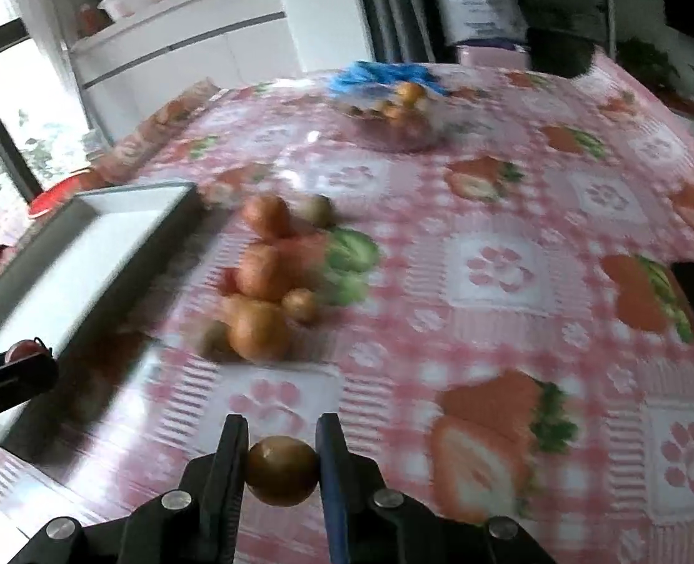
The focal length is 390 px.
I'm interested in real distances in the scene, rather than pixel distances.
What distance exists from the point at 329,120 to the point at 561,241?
0.345 metres

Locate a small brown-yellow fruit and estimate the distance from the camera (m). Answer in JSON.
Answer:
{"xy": [280, 470], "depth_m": 0.091}

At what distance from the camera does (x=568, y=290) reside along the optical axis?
23.4cm

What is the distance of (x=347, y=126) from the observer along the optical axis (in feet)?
1.248

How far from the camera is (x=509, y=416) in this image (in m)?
0.179

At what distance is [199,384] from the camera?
8.59 inches

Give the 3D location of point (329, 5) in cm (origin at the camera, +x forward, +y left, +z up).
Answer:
(111.6, 0.9, 99.2)

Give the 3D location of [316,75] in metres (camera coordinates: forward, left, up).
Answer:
(0.686, 0.044, 0.410)

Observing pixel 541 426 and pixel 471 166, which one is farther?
pixel 471 166

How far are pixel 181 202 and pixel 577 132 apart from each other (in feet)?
1.559

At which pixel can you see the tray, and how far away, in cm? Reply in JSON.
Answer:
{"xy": [100, 252], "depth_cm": 34.7}

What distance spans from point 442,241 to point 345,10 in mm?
1263

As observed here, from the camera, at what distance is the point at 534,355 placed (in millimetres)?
202

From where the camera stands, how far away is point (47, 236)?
0.365 meters

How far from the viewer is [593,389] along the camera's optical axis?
0.593ft

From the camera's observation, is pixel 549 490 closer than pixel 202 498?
No

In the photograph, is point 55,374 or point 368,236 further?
point 368,236

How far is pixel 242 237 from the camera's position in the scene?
12.65 inches

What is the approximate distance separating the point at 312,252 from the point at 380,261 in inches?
2.10
